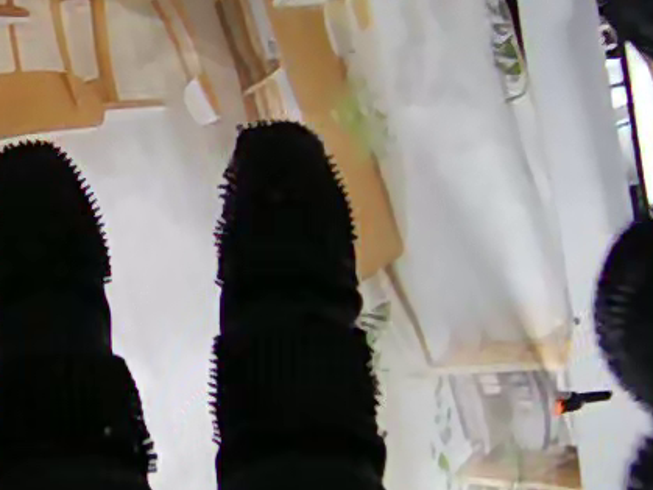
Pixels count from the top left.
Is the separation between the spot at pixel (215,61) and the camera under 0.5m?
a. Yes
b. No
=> b
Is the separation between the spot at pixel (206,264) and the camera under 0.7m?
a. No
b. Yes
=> a
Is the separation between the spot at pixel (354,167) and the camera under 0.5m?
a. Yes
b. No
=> b
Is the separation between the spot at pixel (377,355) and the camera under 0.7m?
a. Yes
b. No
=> b
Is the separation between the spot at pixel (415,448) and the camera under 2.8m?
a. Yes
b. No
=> a
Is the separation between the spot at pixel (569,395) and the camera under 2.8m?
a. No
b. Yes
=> b
